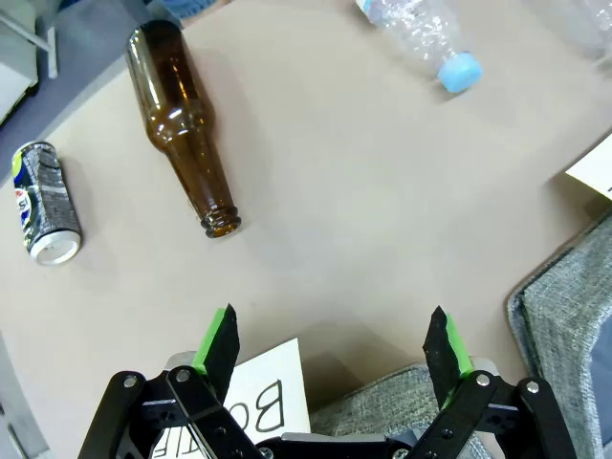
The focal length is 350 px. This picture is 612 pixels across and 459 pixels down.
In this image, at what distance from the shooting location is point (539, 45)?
229 mm

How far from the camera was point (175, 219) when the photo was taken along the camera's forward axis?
26.3 cm

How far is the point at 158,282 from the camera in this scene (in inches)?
10.28

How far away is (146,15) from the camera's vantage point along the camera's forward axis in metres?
1.075

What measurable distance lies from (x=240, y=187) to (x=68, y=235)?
161 mm

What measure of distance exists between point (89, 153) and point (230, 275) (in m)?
0.193

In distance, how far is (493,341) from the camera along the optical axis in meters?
0.219

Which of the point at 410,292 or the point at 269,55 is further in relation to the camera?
the point at 269,55

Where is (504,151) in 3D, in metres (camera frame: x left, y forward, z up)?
(-0.151, 0.229, 0.063)

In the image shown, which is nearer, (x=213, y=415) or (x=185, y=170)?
(x=213, y=415)

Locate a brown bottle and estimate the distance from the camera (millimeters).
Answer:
(182, 123), 220 millimeters

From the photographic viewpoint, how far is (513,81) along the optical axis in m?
0.231

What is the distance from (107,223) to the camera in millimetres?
274

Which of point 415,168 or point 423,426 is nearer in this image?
point 423,426

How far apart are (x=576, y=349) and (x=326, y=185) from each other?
192 millimetres

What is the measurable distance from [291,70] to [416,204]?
0.145 m

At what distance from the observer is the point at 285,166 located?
0.253m

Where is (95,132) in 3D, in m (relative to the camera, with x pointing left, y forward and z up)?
(0.207, 0.287, 0.100)
